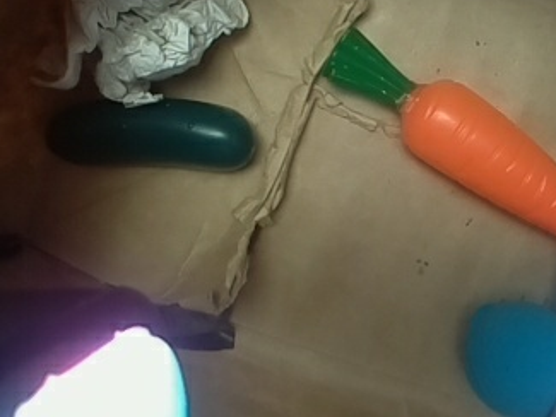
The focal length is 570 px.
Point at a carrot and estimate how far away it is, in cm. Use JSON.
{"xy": [495, 159], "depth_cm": 18.2}
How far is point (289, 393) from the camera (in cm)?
20.5
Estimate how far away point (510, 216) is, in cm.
20.3
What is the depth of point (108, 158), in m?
0.19
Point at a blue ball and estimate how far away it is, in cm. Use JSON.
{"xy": [519, 361], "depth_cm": 18.2}
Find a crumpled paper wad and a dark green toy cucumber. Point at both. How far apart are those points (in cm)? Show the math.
Crumpled paper wad: pixel (153, 23), depth ≈ 18.0 cm
Dark green toy cucumber: pixel (153, 137), depth ≈ 18.4 cm
Offset across the image ≈ 3.7 cm
Depth offset = 18.4 - 18.0 = 0.4 cm
Distance = √(offset across the image² + depth offset²) = √(3.7² + 0.4²) = 3.7 cm
